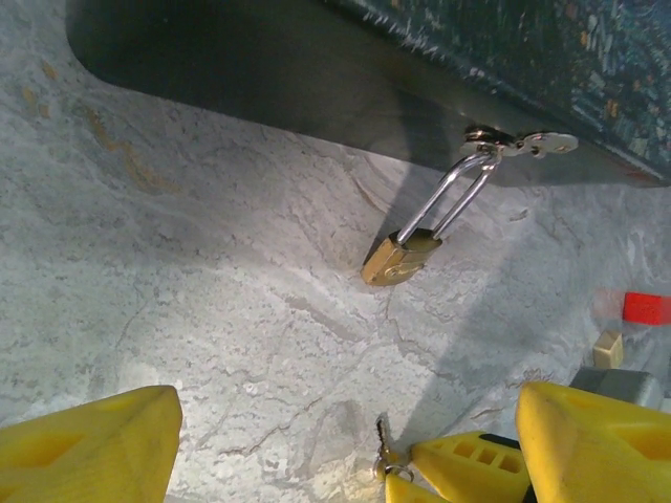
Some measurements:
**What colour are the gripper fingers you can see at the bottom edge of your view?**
Bright yellow

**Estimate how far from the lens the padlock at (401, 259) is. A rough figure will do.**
17 cm

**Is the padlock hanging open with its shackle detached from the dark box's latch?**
No, the padlock's shackle is attached to the latch on the dark box.

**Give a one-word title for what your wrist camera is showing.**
Security

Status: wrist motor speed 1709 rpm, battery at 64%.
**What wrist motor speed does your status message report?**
1709 rpm

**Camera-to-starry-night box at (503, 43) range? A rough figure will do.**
9 cm

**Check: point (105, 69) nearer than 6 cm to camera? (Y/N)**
N

